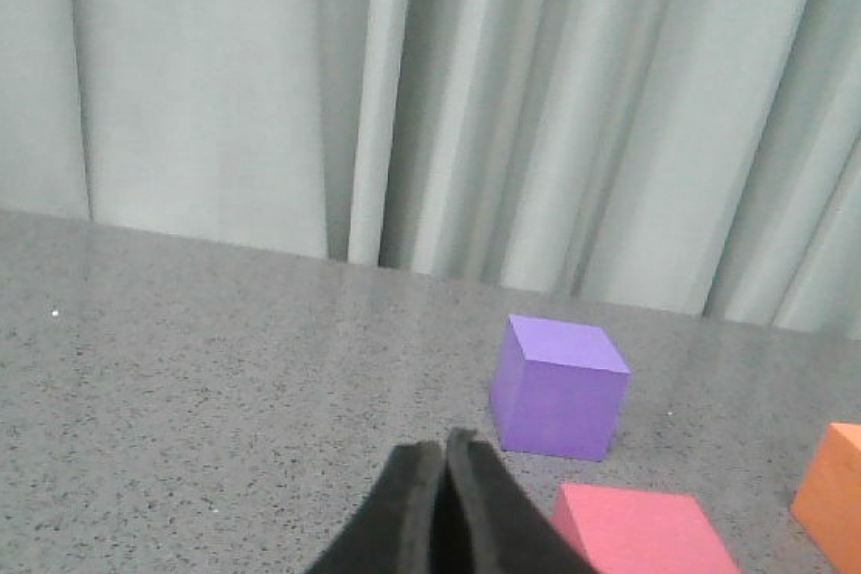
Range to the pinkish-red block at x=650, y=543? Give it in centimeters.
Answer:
28.7 cm
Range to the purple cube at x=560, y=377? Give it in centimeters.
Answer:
41.8 cm
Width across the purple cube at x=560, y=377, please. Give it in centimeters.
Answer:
8.1 cm
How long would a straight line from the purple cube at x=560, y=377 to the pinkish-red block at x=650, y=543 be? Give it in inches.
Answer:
5.6 in
